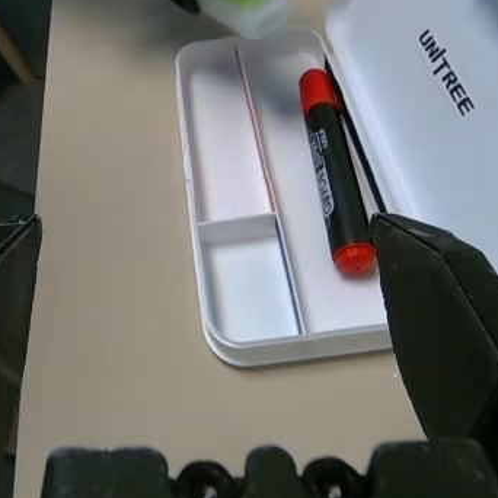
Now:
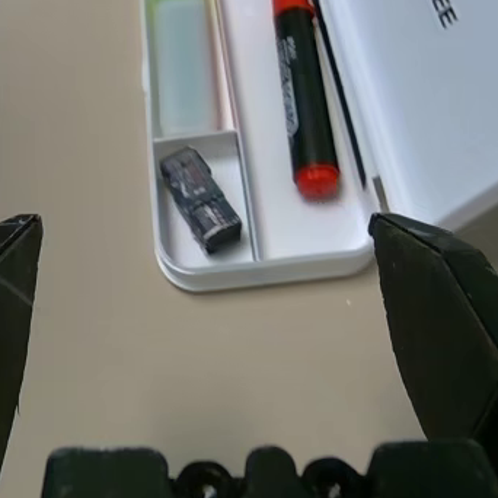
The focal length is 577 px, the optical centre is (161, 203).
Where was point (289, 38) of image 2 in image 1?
[320, 130]
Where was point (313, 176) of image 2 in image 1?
[352, 254]
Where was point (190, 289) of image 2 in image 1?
[237, 364]
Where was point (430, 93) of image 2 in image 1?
[456, 174]
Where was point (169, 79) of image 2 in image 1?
[209, 169]
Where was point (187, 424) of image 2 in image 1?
out of view
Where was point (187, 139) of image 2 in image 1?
[228, 221]
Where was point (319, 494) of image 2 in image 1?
on the gripper
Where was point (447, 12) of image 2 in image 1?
[464, 101]
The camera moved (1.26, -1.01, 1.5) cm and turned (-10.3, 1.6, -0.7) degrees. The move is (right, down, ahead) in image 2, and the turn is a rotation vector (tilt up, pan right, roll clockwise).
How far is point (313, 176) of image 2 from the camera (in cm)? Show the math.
Same point in image 1: (352, 254)
Lens distortion: small
Corrected for the turn = (352, 254) rotated by (10.3, -1.6, 0.7) degrees = (334, 152)
Shift in y = 152 − 176 = -24 px
Pixels from centre = 152 − 203 = -51 px
Depth = (focal length × move down − pixels from centre × move ahead) ÷ shift = (577 × (-1.01) − (-51) × 1.5) ÷ (-24) = (-582.77 − (-76.5)) ÷ (-24) = -506.27 ÷ (-24) = 21.1 cm
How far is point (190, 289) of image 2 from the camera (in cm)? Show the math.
Same point in image 1: (237, 364)
Lens distortion: small
Corrected for the turn = (237, 364) rotated by (10.3, -1.6, 0.7) degrees = (217, 257)
Shift in y = 257 − 289 = -32 px
Pixels from centre = 257 − 203 = 54 px
Depth = (focal length × move down − pixels from centre × move ahead) ÷ shift = (577 × (-1.01) − 54 × 1.5) ÷ (-32) = (-582.77 − 81) ÷ (-32) = -663.77 ÷ (-32) = 20.7 cm
